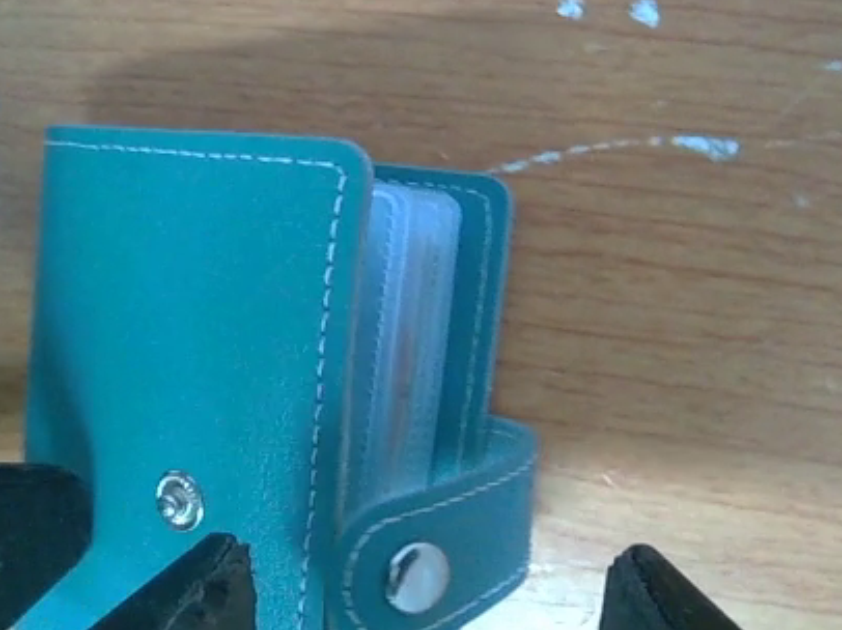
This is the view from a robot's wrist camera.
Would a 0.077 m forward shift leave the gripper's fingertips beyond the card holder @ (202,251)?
yep
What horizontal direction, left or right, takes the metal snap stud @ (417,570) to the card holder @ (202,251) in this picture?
left
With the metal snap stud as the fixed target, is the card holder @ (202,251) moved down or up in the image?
down
